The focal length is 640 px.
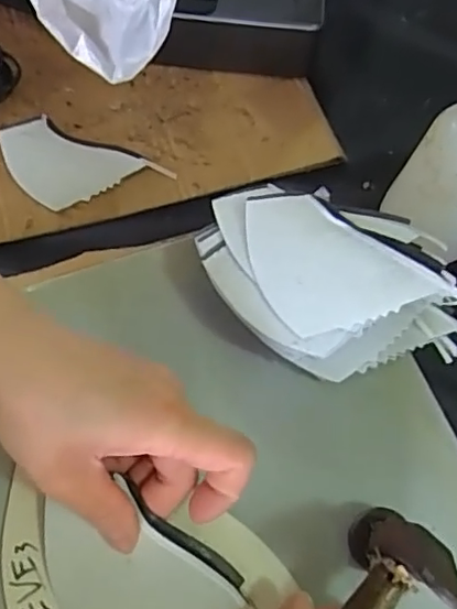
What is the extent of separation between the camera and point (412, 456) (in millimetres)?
336

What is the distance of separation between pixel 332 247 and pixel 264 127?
0.175 meters

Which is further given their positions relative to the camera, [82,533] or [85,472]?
[82,533]

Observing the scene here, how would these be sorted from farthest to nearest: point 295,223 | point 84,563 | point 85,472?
point 295,223 > point 84,563 > point 85,472

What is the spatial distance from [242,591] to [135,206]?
25.0cm

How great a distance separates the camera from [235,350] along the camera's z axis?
350 mm

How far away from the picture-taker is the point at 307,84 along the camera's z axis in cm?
48.4

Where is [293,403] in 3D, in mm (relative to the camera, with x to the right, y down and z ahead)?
(34, 53, 341)

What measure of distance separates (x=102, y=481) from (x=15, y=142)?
0.882ft

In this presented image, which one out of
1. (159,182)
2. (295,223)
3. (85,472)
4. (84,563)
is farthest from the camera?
(159,182)

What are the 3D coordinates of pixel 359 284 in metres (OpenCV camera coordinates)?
(0.062, -0.009, 0.313)

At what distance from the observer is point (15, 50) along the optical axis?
1.578 ft

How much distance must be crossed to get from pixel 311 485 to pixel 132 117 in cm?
28.7

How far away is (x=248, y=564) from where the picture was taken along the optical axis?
0.302m

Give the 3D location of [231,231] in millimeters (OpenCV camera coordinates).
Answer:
(1, -37, 334)

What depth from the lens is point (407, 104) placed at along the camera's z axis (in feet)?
1.565

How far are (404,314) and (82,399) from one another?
17.6 centimetres

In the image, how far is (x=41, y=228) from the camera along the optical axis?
0.414 metres

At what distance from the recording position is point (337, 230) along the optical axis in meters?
0.325

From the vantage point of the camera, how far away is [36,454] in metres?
0.252

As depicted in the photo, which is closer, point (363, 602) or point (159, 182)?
point (363, 602)

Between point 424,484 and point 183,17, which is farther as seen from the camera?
point 183,17

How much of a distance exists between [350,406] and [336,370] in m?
0.024
